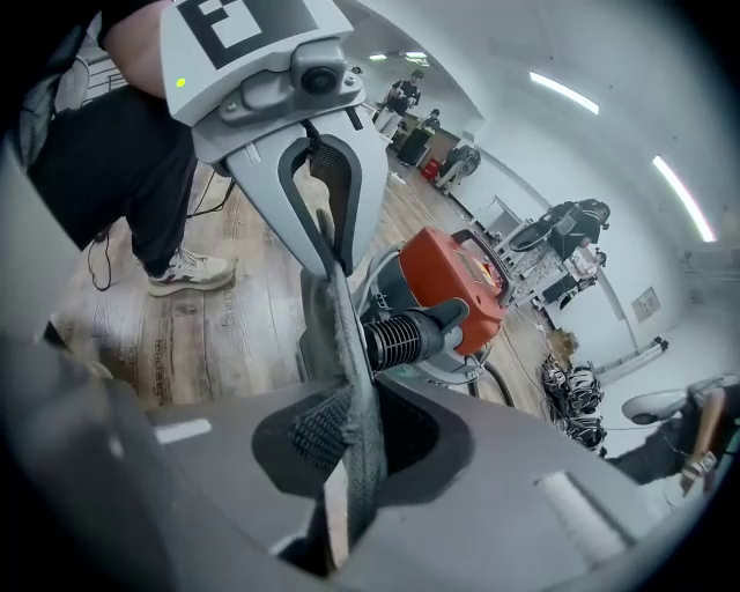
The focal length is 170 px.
distance camera the spot at 223,288
I'd estimate 44.5 cm.
The spot at 236,354 from the spot at 232,280, distance?
Approximately 23.7 cm.
Estimate, in the real 3D scene, the distance from the spot at 500,340 to the spot at 482,386.
approx 57.6 cm
Can you tell how far the spot at 399,217 is from the camera?
139.1 cm from the camera.
Which one is more in the foreground, the spot at 236,354 or the spot at 232,280?
The closer one is the spot at 236,354.
Please verify whether the lens is less than 200 cm from the spot at 500,340. Answer yes or no.
yes
